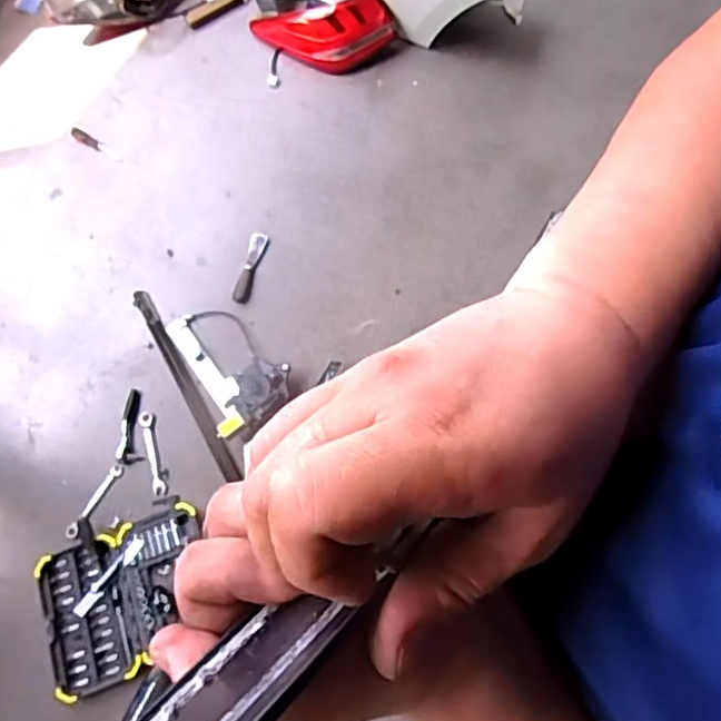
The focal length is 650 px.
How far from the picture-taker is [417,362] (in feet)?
0.671

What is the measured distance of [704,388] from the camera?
0.718 ft

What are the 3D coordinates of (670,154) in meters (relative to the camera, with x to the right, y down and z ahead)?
(0.126, -0.085, 0.252)

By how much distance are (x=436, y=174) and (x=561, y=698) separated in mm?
1388

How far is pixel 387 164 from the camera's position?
4.968 ft

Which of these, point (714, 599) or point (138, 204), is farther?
point (138, 204)

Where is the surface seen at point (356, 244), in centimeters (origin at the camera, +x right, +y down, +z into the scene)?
(-0.8, -27.6, 147.4)

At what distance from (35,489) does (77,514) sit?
0.109m

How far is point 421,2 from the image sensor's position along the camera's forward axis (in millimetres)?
1435

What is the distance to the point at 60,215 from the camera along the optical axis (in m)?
1.485

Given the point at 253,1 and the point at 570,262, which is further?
the point at 253,1

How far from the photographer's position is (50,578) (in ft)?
4.344

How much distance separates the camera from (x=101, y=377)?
1413mm

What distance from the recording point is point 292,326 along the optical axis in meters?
1.423

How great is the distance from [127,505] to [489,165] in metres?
1.091

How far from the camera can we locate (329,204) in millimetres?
1498

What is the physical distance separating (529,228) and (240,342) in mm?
705

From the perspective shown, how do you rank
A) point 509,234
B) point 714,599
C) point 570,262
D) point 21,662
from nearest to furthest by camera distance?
point 714,599 < point 570,262 < point 21,662 < point 509,234

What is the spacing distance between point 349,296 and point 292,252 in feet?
0.552

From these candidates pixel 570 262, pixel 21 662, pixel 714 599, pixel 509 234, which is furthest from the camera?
pixel 509 234

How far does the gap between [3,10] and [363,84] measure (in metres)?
0.935

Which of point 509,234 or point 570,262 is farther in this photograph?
point 509,234

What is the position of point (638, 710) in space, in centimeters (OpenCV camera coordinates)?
(9.0, 11.1, 22.6)
